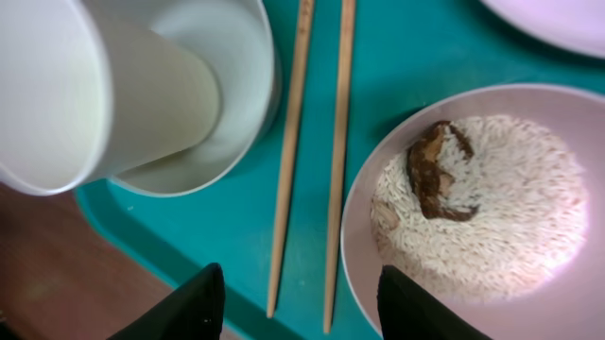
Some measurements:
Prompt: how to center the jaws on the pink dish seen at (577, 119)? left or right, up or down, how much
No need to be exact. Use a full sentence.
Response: To face the pink dish seen at (577, 119) head-on, the hand should translate 10 centimeters to the right and 4 centimeters up.

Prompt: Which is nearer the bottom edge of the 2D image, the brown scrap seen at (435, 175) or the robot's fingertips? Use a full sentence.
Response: The robot's fingertips are closer to the bottom edge than the brown scrap seen at (435, 175).

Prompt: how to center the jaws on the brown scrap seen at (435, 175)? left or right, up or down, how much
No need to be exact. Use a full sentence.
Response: To face the brown scrap seen at (435, 175) head-on, the hand should translate 6 centimeters to the right and 2 centimeters up.

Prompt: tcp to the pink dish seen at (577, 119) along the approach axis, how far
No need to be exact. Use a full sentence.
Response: Depth-wise, along the approach, the pink dish seen at (577, 119) lies in front of the fingers by 4 centimeters.

